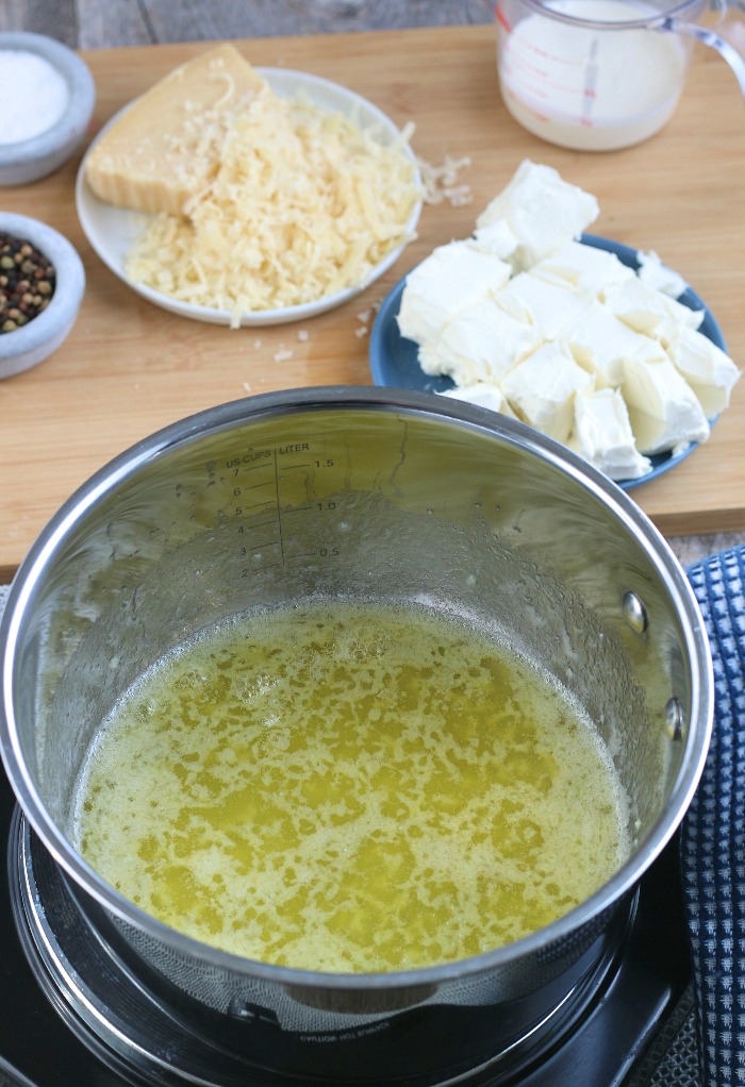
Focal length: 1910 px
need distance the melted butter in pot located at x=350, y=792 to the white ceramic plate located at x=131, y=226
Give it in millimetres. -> 320
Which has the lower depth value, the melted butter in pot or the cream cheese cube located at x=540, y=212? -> melted butter in pot
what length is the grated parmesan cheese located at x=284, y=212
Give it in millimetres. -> 130
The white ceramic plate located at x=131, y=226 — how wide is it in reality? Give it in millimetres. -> 142
